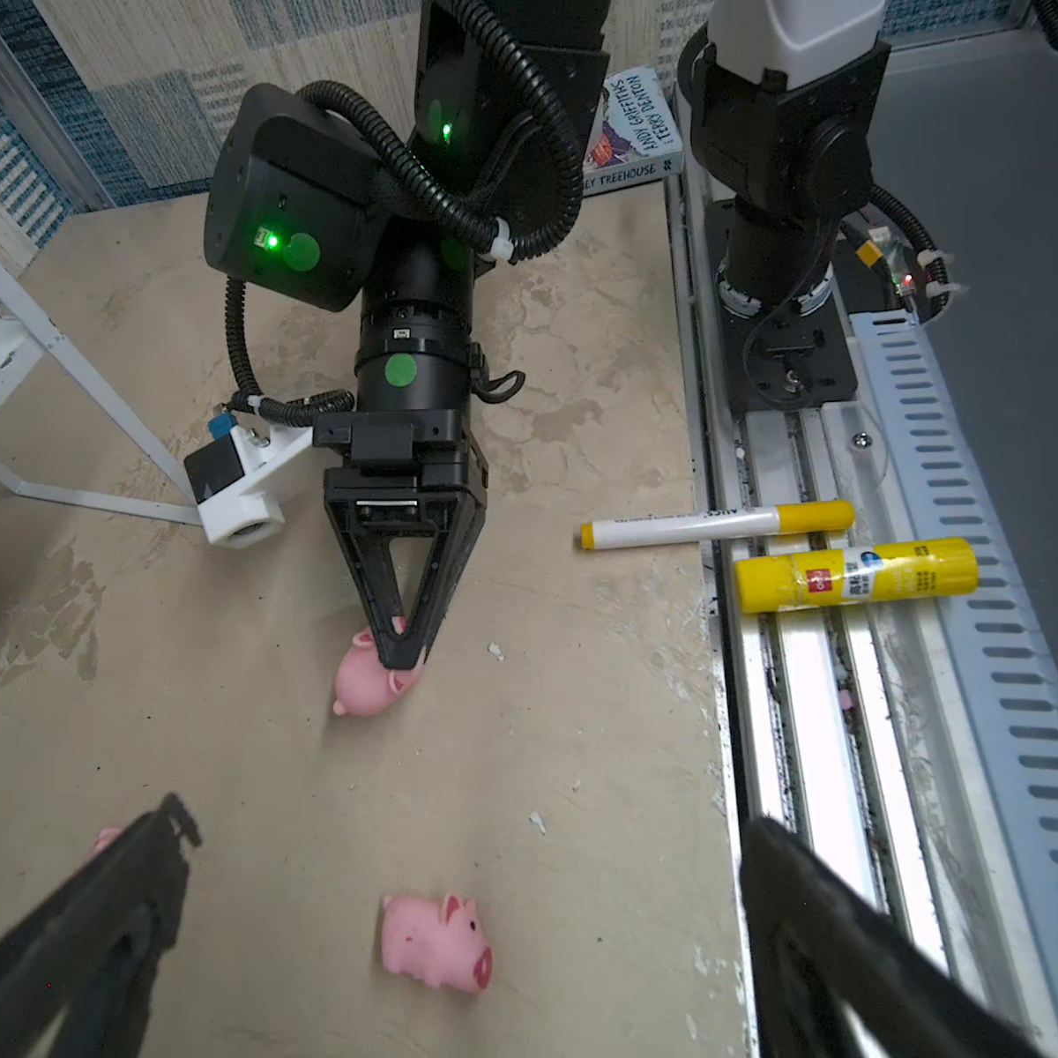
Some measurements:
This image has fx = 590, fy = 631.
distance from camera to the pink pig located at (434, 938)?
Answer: The pink pig located at (434, 938) lies at roughly 23.3 cm from the camera.
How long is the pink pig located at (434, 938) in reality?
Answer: Physically, the pink pig located at (434, 938) is about 4.2 cm in length.
